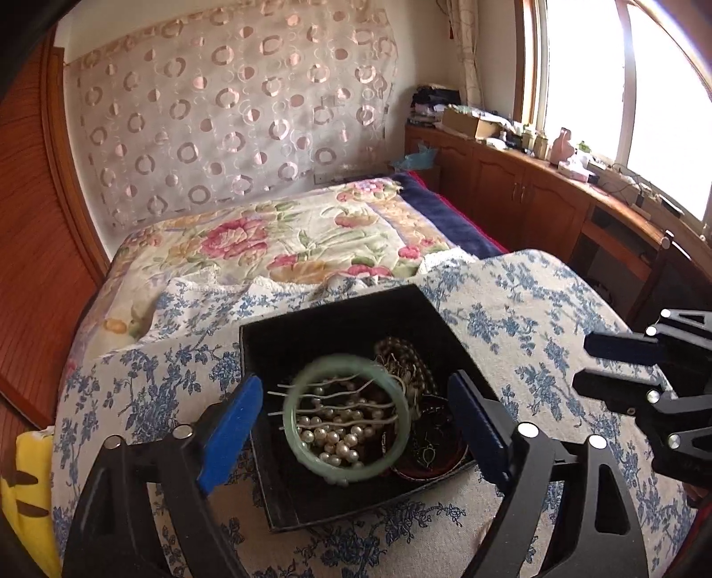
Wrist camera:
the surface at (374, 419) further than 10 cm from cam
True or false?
True
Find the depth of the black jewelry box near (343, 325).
19.3 cm
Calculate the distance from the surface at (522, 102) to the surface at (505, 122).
26.9 cm
